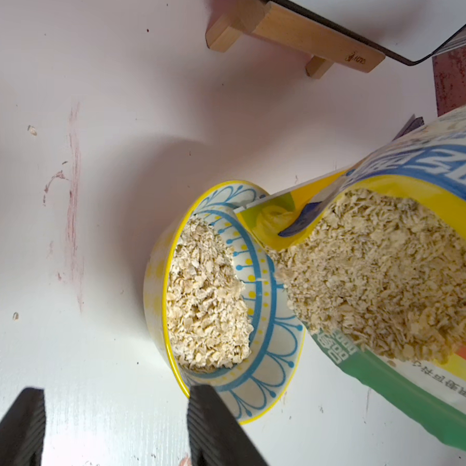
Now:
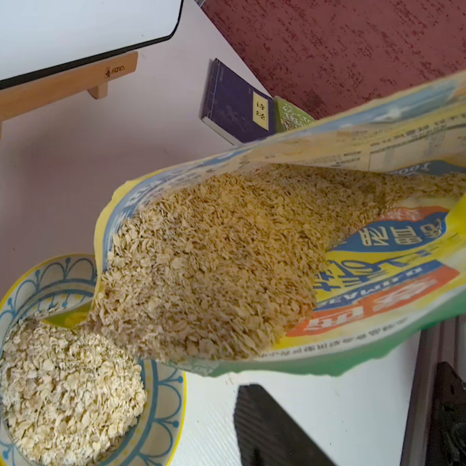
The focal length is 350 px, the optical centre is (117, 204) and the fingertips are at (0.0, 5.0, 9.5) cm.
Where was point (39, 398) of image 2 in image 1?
[190, 285]
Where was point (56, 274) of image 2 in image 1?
[243, 200]
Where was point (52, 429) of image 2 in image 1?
[181, 317]
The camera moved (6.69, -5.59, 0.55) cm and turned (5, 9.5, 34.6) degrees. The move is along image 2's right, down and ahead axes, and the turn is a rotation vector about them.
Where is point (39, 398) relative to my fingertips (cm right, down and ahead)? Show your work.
In image 1: (190, 285)
Lens distortion: small
With the camera's turn undone = (190, 285) rotated by (-5, -9.5, -34.6) degrees = (176, 274)
Parallax in x = 176 - 39 = 137 px
Pixels from centre = 176 - 117 = 59 px
Depth = (focal length · move right - pixels from centre · move ahead) / parallax = (350 · 6.69 - 59 · 0.55) / 137 = (2341.5 - 32.45) / 137 = 2309.05 / 137 = 16.9 cm
Right of the camera ≈ -3.8 cm
Down from the camera ≈ 8.8 cm
Offset = (right, down, depth) - fingertips = (-3.8, 8.8, 16.9) - (0.0, 5.0, 9.5) = (-3.8, 3.8, 7.4) cm
Between the fingers? no
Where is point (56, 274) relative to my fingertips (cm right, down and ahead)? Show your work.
In image 1: (243, 200)
Lens distortion: small
With the camera's turn undone = (243, 200) rotated by (-5, -9.5, -34.6) degrees = (169, 177)
Parallax in x = 169 - 56 = 113 px
Pixels from centre = 169 - 117 = 52 px
Depth = (focal length · move right - pixels from centre · move ahead) / parallax = (350 · 6.69 - 52 · 0.55) / 113 = (2341.5 - 28.6) / 113 = 2312.9 / 113 = 20.5 cm
Right of the camera ≈ -3.5 cm
Down from the camera ≈ 3.8 cm
Offset = (right, down, depth) - fingertips = (-3.5, 3.8, 20.5) - (0.0, 5.0, 9.5) = (-3.5, -1.2, 11.0) cm
Between the fingers? no
